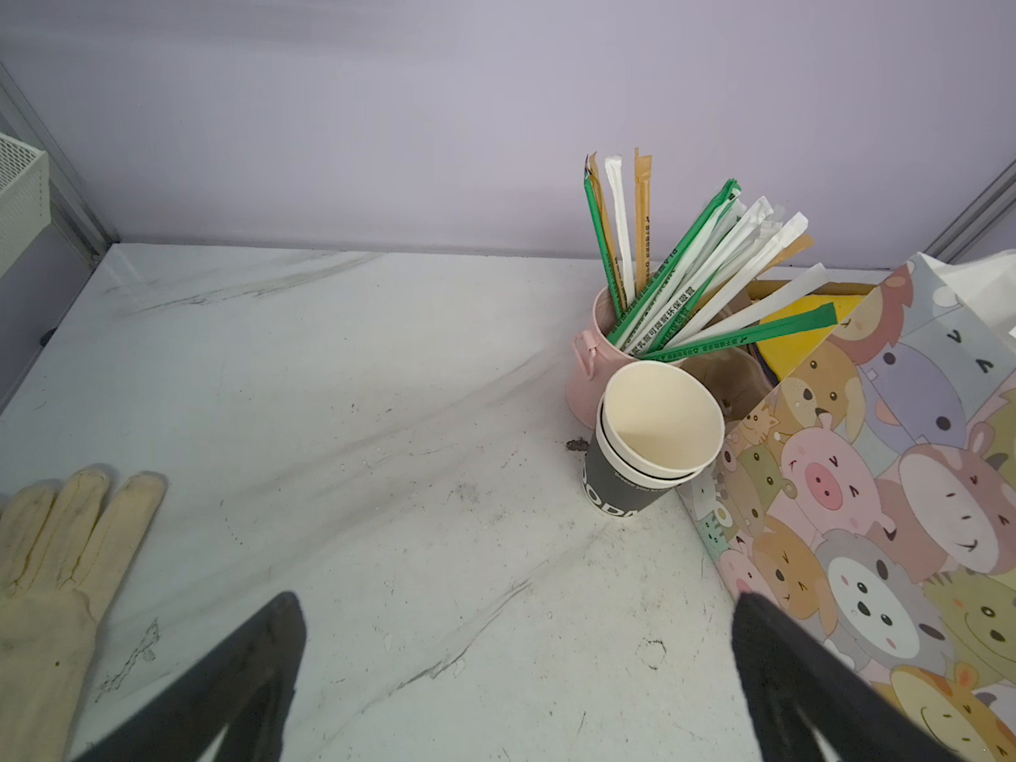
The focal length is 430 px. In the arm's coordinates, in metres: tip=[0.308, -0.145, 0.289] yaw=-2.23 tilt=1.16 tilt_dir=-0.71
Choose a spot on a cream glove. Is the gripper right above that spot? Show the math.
Cream glove: at (20, 594)
Where the gripper would land: (470, 711)
Gap right in the picture ≈ -0.320 m
Gap up in the picture ≈ 0.062 m
Picture right, in the arm's axes = (cos(yaw), sin(yaw)) = (cos(-2.23), sin(-2.23)) = (-0.612, -0.790)
Picture up, in the arm's axes = (-sin(yaw), cos(yaw)) = (0.790, -0.612)
Move = gap right · picture right + gap up · picture up = -0.320 · (-0.612, -0.790) + 0.062 · (0.790, -0.612) = (0.245, 0.215) m
New position = tip + move = (0.308, -0.145) + (0.245, 0.215) = (0.553, 0.070) m
Distance to move = √(0.245² + 0.215²) = 0.326 m
Lined up (within 0.02 m)? 0.326 ≥ 0.02, so no
